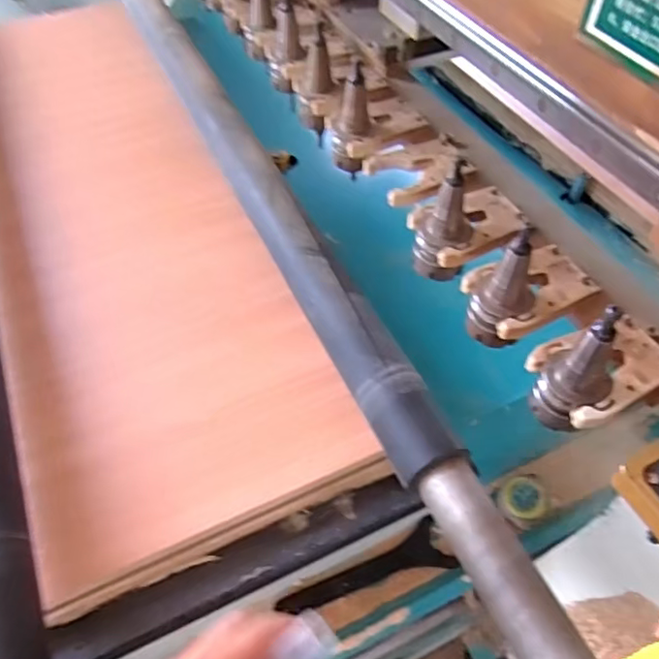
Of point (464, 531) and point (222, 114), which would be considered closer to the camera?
point (464, 531)

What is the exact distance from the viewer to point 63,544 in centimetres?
55.7

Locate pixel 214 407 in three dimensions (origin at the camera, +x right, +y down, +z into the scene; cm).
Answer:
(-13.0, 8.8, 66.4)

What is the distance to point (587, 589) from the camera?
59.9 centimetres

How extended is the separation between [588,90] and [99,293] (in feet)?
1.89

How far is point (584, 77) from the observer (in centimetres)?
42.6

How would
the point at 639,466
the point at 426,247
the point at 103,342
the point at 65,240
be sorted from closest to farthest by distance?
the point at 639,466, the point at 426,247, the point at 103,342, the point at 65,240

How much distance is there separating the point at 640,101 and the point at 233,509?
502 millimetres

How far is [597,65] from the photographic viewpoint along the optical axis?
413 millimetres

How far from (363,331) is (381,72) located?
0.36 meters

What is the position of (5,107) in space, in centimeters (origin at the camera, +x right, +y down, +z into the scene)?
(-55.2, -37.9, 100.2)

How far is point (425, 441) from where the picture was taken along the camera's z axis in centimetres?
53.3

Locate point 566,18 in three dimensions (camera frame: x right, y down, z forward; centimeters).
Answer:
(17.0, -22.3, 42.2)

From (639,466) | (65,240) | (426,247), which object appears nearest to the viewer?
(639,466)

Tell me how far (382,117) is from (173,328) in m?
0.34

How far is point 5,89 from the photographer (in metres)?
1.03

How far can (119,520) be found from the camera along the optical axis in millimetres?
583

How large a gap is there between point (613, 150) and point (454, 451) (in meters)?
0.27

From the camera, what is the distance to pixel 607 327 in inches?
15.17

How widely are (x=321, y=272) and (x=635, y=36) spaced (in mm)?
358

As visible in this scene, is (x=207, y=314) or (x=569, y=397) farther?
(x=207, y=314)

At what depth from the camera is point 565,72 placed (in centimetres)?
43.9

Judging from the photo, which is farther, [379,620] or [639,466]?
[379,620]
